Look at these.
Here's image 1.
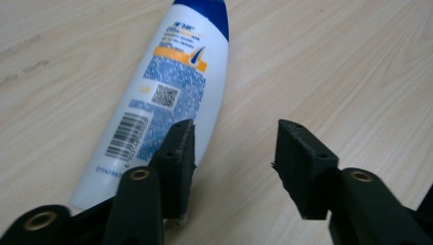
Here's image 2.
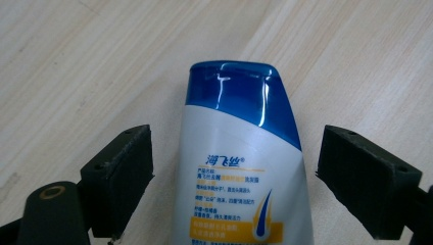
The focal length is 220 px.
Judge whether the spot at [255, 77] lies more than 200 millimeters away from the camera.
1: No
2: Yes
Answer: 1
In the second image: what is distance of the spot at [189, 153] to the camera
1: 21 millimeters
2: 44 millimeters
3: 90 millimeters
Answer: 3
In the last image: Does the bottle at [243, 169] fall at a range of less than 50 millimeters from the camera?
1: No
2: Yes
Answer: 1
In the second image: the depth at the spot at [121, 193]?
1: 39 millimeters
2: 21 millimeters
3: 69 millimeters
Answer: 3
